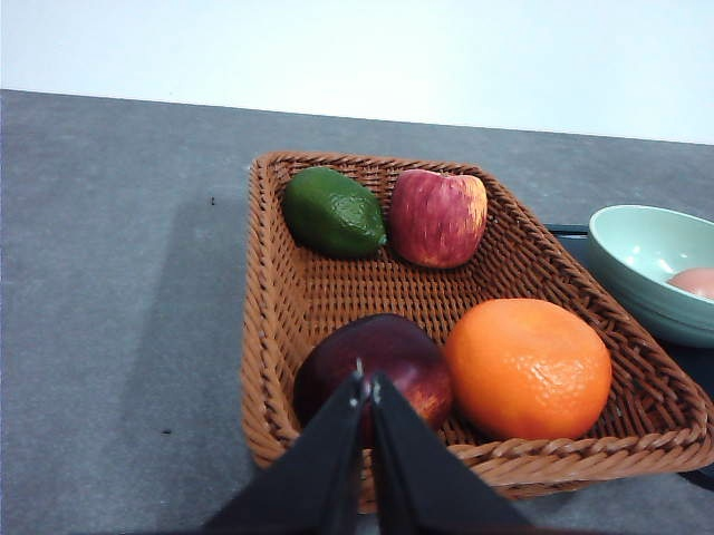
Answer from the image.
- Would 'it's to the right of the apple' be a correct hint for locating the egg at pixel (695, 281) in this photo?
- yes
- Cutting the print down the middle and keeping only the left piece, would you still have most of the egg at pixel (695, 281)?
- no
